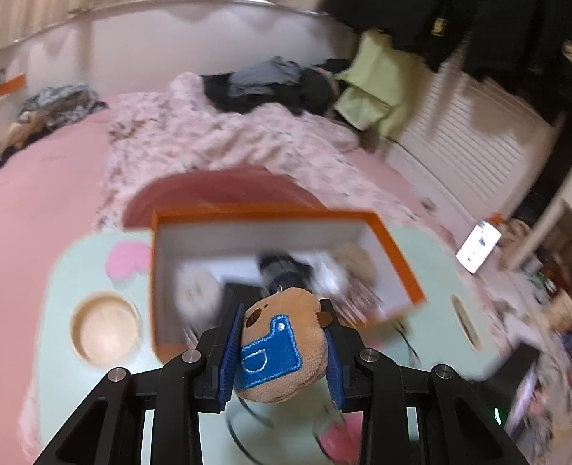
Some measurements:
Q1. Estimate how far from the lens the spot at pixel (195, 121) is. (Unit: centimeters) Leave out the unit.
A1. 60

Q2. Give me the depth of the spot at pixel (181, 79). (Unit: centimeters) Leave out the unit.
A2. 78

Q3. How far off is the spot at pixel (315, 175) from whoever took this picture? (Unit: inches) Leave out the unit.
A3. 24

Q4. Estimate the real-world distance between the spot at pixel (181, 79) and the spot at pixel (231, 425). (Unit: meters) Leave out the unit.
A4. 1.03

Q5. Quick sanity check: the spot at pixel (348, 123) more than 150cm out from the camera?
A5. No.

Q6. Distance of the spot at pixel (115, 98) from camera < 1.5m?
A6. Yes.

